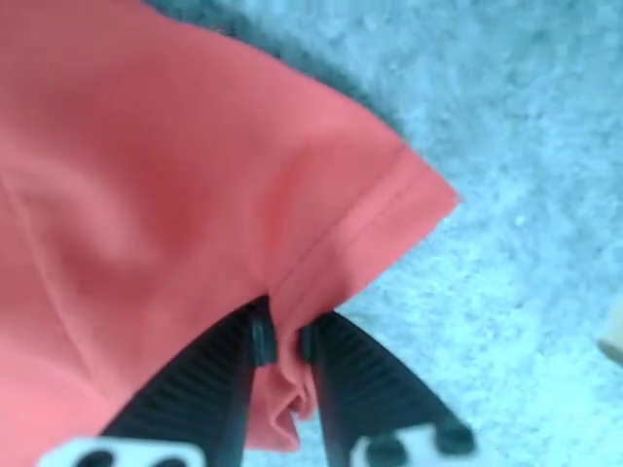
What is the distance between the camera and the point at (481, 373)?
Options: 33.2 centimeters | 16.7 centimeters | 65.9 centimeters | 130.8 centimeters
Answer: 16.7 centimeters
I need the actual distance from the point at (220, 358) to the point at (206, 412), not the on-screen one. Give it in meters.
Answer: 0.016 meters
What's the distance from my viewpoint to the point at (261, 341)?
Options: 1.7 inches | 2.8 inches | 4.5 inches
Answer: 4.5 inches
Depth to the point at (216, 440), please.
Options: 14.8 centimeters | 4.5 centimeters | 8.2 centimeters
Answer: 8.2 centimeters
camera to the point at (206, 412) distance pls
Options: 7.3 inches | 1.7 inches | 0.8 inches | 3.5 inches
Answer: 3.5 inches
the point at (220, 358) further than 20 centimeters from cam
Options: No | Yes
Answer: No
